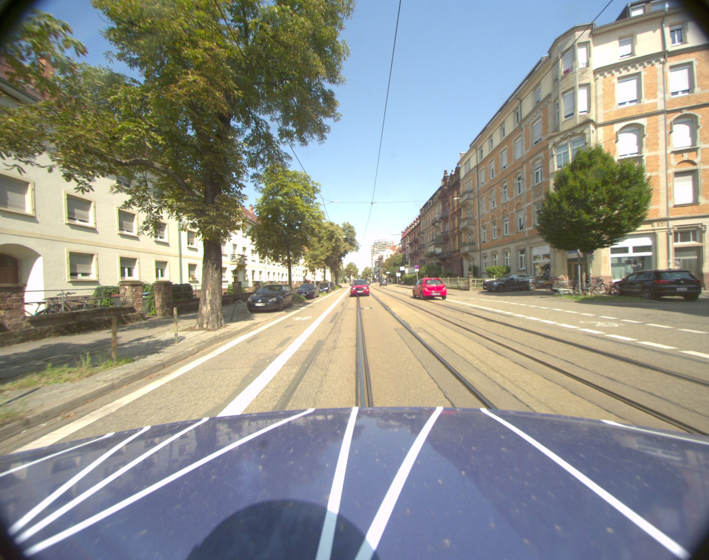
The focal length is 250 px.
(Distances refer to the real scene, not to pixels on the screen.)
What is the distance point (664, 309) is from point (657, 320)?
3.47m

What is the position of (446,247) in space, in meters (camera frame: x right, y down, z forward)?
(17.34, -6.66, 47.59)

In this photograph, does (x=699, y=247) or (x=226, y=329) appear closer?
(x=226, y=329)

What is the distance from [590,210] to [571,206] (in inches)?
37.8

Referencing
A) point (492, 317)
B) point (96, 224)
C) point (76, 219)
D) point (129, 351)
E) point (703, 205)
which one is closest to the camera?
point (129, 351)

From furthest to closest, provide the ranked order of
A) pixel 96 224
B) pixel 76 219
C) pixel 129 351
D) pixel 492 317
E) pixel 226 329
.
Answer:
pixel 96 224 > pixel 76 219 > pixel 492 317 > pixel 226 329 > pixel 129 351

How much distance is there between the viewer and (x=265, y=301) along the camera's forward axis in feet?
41.8

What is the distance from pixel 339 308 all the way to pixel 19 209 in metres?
15.4

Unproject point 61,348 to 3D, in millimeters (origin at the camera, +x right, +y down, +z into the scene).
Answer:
(-7810, 1747, 6594)

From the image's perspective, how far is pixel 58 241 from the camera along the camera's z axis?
12.5m

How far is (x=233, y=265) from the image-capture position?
96.6ft

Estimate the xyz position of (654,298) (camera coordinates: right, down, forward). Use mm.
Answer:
(16051, 818, 13357)

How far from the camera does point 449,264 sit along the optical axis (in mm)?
46912

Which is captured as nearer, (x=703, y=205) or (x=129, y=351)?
(x=129, y=351)

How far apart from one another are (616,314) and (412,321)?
26.0ft

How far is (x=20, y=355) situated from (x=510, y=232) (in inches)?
1339

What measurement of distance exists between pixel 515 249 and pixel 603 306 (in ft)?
54.3

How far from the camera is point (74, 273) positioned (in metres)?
13.3

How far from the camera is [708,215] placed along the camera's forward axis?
1682cm

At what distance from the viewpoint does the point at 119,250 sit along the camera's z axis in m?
15.7

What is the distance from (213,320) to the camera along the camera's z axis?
7.67m

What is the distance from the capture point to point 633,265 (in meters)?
18.7

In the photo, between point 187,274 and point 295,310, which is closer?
point 295,310
